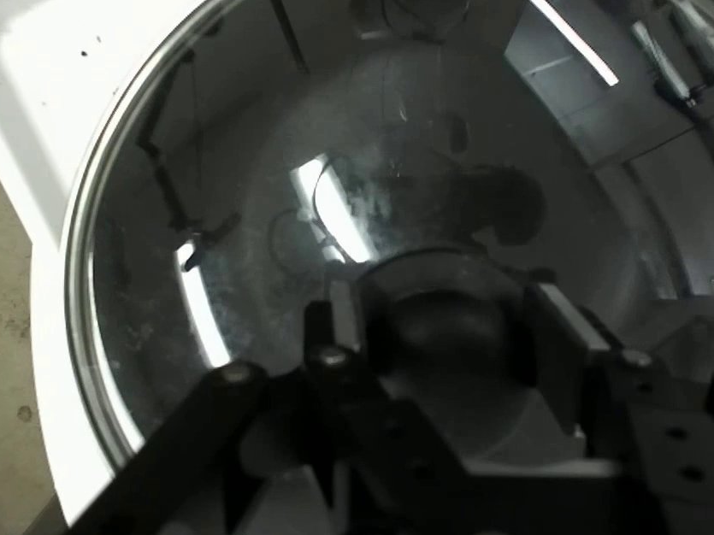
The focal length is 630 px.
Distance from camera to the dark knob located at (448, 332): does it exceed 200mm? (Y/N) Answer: N
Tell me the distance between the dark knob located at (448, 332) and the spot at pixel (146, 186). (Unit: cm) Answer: 12.3cm
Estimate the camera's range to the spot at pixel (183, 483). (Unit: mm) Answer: 92mm
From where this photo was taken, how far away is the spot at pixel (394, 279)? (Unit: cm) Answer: 17.0cm
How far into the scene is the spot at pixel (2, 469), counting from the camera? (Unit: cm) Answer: 140.8cm
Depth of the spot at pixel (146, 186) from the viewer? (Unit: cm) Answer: 21.7cm
